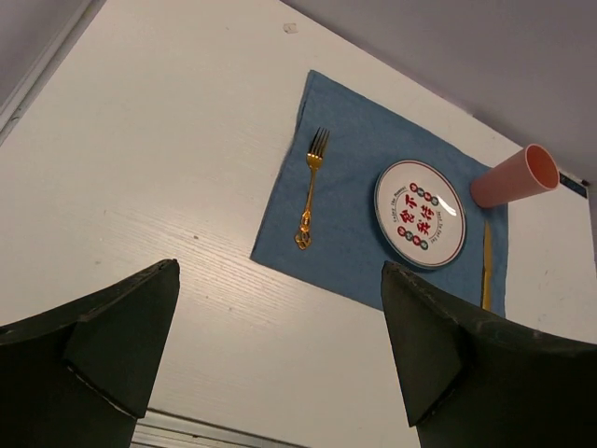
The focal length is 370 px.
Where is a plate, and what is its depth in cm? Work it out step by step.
Position in the image: (420, 210)
Opposite edges: (395, 163), (445, 264)
Size in pixels = √((445 - 395)² + (264 - 163)²) = 113 px
Physical size ≈ 19.7 cm
Depth = focal length × physical size / size in pixels = 370 × 19.7 / 113 = 64.5 cm
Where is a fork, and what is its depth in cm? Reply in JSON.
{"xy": [318, 147], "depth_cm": 60.0}
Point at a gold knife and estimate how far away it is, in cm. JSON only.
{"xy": [486, 293], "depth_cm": 65.8}
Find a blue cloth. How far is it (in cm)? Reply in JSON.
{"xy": [371, 137], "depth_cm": 66.2}
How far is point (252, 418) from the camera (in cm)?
45.0
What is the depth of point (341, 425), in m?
0.49
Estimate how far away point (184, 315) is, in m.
0.46
